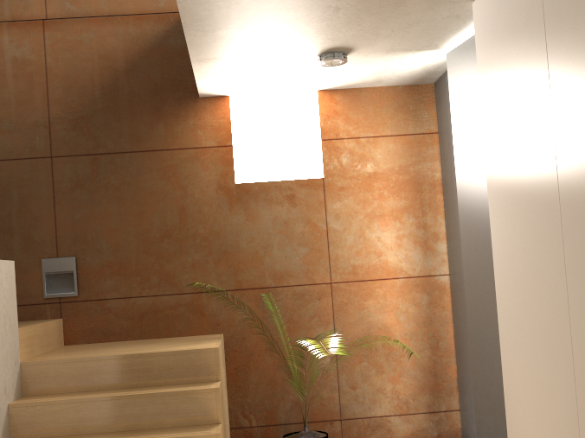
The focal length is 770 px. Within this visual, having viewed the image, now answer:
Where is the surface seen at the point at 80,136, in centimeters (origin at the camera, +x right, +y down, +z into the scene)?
(-142, -55, 512)

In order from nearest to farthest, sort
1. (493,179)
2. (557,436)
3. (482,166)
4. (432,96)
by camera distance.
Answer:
(557,436), (493,179), (482,166), (432,96)

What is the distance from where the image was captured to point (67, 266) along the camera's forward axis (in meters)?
5.03

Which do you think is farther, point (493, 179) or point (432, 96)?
point (432, 96)

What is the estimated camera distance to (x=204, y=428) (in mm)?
3726

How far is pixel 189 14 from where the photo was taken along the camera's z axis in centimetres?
358

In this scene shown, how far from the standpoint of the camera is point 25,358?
412 cm

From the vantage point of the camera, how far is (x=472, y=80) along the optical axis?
165 inches

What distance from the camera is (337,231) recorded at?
5.19 m

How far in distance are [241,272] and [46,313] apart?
132 cm

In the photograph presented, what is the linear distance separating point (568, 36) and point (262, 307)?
2.95 m

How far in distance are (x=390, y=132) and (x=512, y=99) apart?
204 centimetres

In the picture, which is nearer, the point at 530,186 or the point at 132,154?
the point at 530,186

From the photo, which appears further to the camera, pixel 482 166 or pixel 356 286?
pixel 356 286

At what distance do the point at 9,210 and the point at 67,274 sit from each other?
56 cm

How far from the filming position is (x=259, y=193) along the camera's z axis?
5.17m

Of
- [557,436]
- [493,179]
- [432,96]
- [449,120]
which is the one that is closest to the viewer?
[557,436]

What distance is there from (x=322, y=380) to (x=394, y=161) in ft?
5.12

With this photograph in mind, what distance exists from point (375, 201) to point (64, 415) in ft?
8.15

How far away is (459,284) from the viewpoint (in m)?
4.96

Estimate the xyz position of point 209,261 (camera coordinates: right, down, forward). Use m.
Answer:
(-0.55, 0.28, 5.11)

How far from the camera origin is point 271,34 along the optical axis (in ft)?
13.1

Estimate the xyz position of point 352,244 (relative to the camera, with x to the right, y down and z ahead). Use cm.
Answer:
(41, 17, 519)
